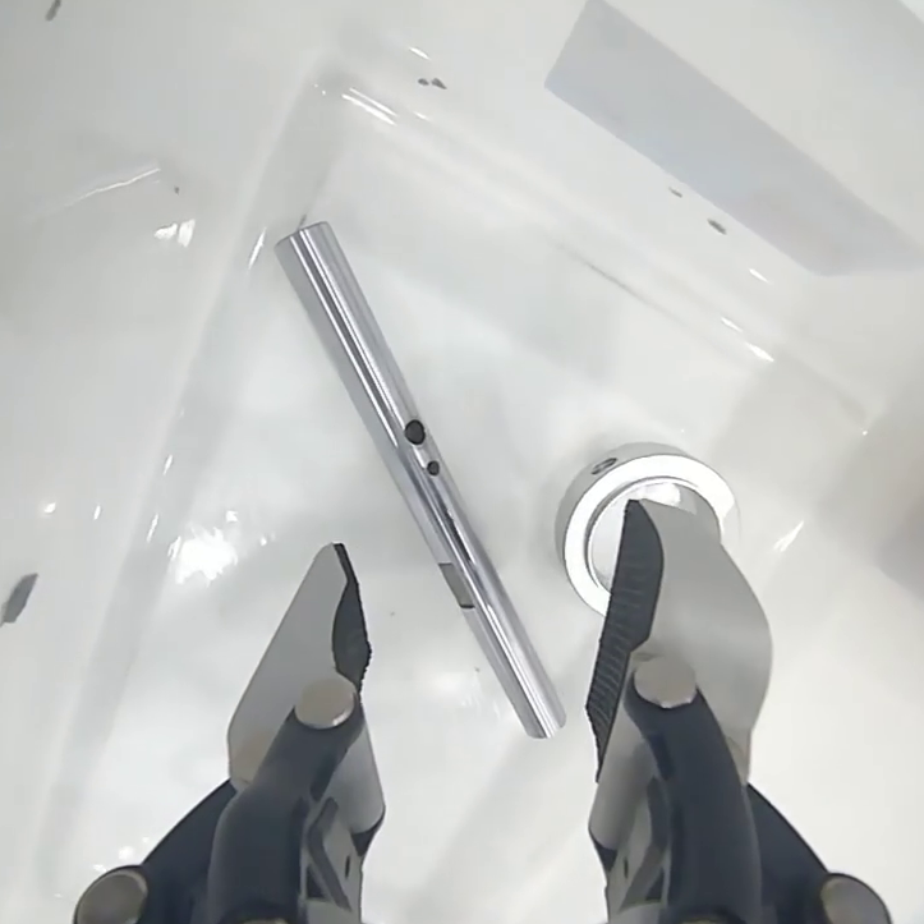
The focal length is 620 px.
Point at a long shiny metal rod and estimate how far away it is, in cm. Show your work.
Location: (407, 462)
Opposite edges: (298, 229), (544, 738)
Size in the image = sqrt((544 - 298)^2 + (738 - 229)^2) = 565 px
True size: about 16.6 cm
Distance = focal length * true size / size in the image = 620 * 16.6 / 565 = 18.2 cm
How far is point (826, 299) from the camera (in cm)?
16.1
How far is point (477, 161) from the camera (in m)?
0.141
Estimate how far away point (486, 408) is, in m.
0.166
